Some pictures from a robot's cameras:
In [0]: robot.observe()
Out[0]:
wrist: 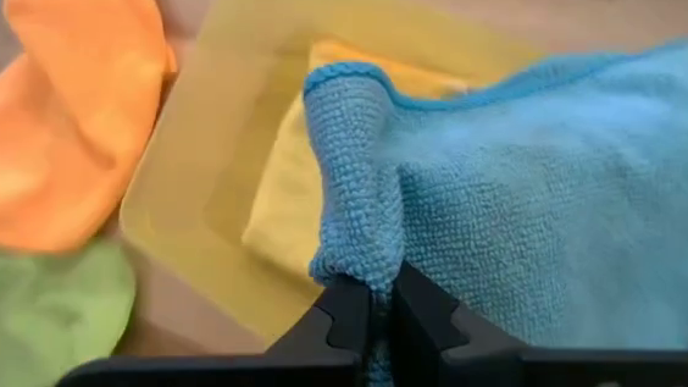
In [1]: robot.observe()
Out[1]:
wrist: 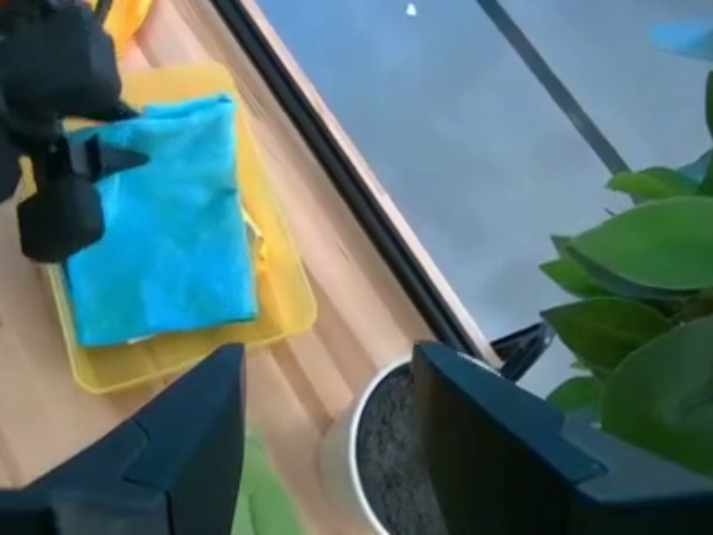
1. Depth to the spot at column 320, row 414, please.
About 504mm.
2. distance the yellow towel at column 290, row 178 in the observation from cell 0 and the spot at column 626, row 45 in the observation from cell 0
Around 208mm.
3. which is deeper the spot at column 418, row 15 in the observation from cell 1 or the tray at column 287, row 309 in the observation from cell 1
That's the spot at column 418, row 15 in the observation from cell 1.
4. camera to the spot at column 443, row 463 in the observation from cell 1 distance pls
About 93mm.
